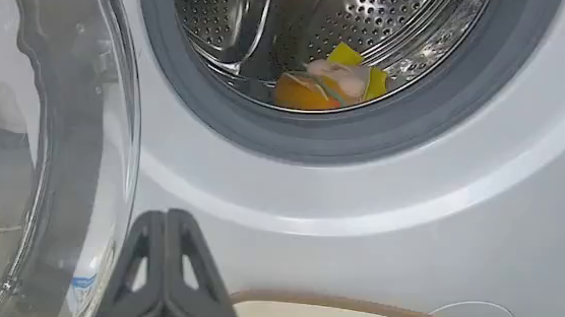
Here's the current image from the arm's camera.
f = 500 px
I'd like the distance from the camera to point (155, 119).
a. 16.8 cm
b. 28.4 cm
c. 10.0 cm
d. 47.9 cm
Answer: d
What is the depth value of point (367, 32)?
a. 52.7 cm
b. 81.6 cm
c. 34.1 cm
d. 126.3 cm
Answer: b
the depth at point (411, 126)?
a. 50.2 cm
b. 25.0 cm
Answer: a
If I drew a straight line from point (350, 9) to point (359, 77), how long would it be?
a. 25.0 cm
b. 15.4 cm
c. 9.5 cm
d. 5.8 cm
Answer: b
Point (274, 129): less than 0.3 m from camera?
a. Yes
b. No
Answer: b
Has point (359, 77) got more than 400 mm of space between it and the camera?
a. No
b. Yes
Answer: b
